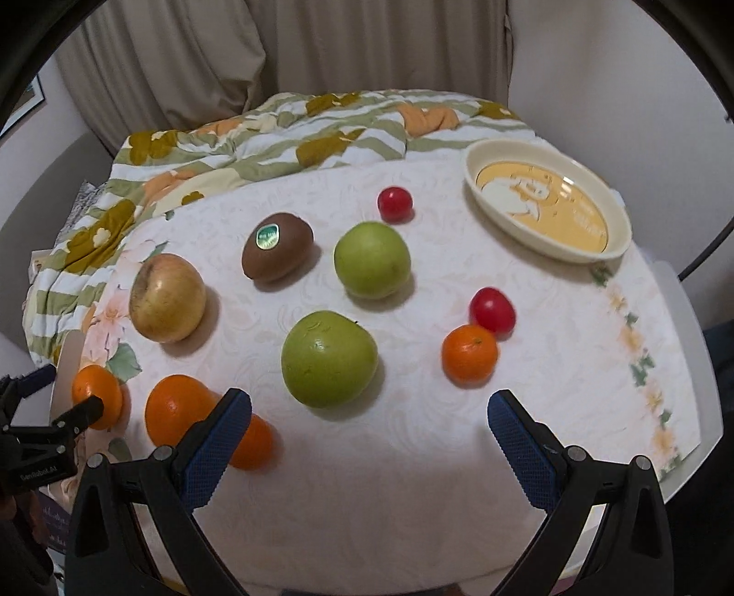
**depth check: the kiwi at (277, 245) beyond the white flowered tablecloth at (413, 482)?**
Yes.

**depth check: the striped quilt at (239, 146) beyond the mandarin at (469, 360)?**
Yes.

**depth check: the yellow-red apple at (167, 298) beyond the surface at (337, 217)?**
No.

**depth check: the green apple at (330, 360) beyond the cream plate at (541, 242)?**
No.

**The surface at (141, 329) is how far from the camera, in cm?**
16.1

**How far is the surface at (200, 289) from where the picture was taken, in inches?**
7.5

